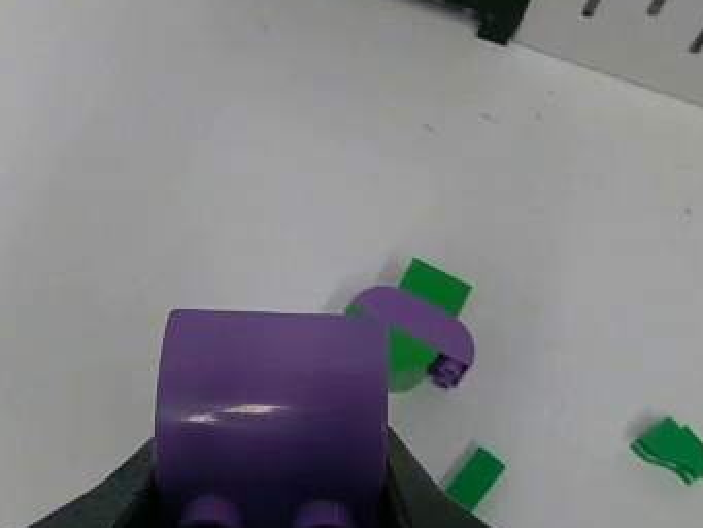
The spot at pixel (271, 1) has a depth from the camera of 50.0cm.
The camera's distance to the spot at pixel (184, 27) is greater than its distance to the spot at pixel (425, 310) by 10.3cm.
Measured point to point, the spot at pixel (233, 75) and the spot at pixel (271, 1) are 6.1cm apart.
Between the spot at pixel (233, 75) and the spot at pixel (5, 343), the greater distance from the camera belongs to the spot at pixel (233, 75).
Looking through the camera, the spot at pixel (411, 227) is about 43.8cm away.
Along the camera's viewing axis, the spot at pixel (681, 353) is 42.1cm out.
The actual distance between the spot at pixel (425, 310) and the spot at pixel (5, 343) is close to 20.3cm.
